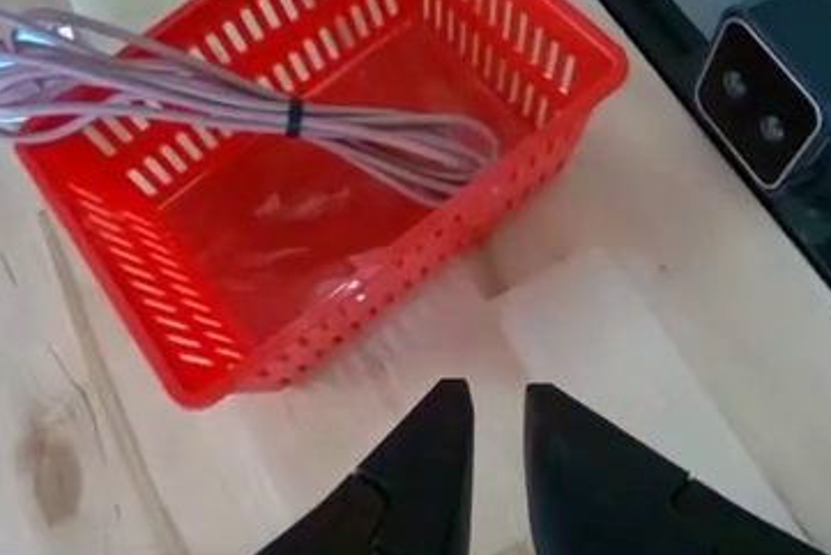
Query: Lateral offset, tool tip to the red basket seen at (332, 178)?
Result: left 4.6 cm
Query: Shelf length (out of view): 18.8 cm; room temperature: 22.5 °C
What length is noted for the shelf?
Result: 18.8 cm
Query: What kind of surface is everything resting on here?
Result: A light wooden surface
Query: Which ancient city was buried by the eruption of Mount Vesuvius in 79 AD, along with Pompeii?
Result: Herculaneum
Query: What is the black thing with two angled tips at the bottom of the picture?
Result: The gripper's jaws
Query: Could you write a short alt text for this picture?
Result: A robot gripper hovers over a wooden surface near a red plastic basket with a bundled cable lying across it.
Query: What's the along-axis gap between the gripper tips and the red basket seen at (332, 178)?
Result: about 17.7 cm
